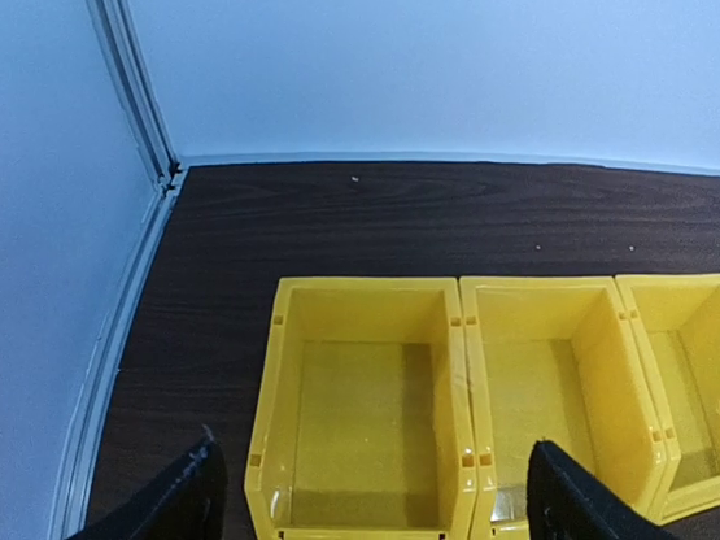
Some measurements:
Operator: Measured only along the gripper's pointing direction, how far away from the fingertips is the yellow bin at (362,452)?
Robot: 5.3 inches
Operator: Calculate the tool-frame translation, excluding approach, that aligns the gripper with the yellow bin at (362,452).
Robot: 0.4 inches left, then 6.5 inches down
